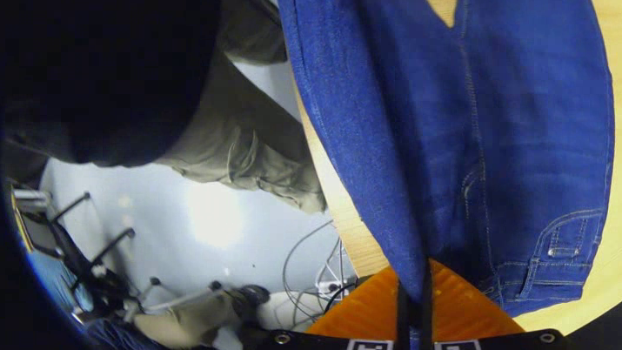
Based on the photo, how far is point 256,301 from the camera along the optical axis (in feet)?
3.808

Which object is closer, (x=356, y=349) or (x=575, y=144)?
(x=356, y=349)

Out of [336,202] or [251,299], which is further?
[251,299]

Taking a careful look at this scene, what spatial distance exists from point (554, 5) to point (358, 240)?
295 millimetres

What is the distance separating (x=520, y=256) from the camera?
0.168 meters

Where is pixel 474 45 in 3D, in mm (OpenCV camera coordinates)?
(117, -112, 162)

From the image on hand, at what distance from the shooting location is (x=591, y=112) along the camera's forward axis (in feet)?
0.449

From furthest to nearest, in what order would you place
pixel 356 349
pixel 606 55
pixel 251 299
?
pixel 251 299 > pixel 606 55 > pixel 356 349

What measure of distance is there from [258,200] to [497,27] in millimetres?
1057

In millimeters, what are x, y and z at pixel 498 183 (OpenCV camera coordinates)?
(138, 10, 173)

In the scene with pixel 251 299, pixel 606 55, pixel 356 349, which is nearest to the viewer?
pixel 356 349

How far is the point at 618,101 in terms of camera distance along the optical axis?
0.131m

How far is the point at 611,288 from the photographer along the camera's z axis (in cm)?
13.8

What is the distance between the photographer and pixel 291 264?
3.716ft

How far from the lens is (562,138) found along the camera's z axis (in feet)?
0.495

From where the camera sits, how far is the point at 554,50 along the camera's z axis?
14.0 centimetres

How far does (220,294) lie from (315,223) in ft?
1.973

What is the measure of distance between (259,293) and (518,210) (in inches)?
48.19

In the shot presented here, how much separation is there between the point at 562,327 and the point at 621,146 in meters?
0.228

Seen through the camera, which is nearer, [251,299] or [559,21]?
[559,21]

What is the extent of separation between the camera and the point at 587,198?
0.147 metres

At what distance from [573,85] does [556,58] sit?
0.031 metres

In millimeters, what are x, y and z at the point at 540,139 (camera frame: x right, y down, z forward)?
(172, -28, 157)
